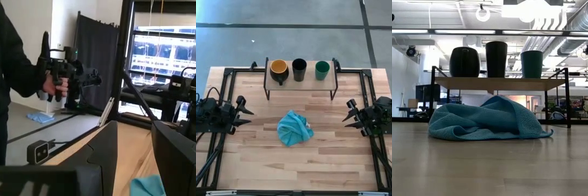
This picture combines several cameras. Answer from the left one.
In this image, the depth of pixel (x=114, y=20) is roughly 3.54 metres.
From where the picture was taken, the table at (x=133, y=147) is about 0.60 metres away.
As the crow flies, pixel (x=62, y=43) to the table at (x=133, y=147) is 2.89 metres.
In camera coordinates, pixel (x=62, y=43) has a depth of 3.17 metres.
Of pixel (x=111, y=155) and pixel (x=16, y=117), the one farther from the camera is pixel (x=16, y=117).
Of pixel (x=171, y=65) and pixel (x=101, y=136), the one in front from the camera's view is pixel (x=101, y=136).
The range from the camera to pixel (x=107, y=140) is 0.08 metres.
